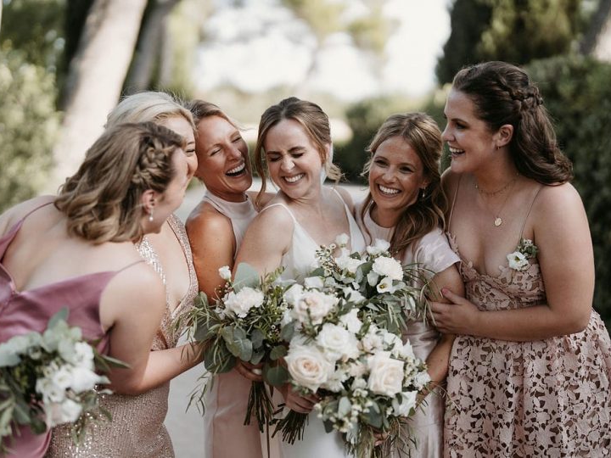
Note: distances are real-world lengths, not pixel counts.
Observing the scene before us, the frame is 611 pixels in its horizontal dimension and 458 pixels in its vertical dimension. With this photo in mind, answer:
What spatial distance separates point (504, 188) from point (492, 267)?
0.39 metres

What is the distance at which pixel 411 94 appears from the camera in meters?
22.8

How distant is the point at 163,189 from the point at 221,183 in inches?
39.6

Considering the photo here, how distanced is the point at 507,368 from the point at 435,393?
0.36m

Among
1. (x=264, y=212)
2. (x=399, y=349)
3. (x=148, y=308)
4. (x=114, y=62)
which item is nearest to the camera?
(x=148, y=308)

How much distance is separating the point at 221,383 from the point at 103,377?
1.34 m

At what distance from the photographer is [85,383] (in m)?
1.94

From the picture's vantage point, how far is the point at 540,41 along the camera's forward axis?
14407 millimetres

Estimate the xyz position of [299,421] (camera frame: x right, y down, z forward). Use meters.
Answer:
(-0.03, 0.82, 2.80)

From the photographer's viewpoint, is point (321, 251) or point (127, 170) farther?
point (321, 251)

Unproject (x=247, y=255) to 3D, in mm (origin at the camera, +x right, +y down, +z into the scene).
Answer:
(-261, 120, 2959)

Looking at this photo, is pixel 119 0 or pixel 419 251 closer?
pixel 419 251

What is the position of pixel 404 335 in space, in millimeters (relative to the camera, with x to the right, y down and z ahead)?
(477, 514, 3173)

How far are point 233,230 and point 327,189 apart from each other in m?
0.58

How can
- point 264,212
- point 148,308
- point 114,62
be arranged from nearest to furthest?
point 148,308
point 264,212
point 114,62

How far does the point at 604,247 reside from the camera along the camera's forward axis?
19.1 ft

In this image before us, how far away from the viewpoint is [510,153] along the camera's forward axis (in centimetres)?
311

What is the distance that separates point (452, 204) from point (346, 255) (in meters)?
0.74

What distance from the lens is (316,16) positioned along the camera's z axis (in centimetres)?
4337

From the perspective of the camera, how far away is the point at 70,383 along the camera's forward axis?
191 centimetres

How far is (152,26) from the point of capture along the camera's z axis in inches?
561

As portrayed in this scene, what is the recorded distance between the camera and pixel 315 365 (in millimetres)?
2410

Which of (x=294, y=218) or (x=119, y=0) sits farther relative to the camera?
(x=119, y=0)
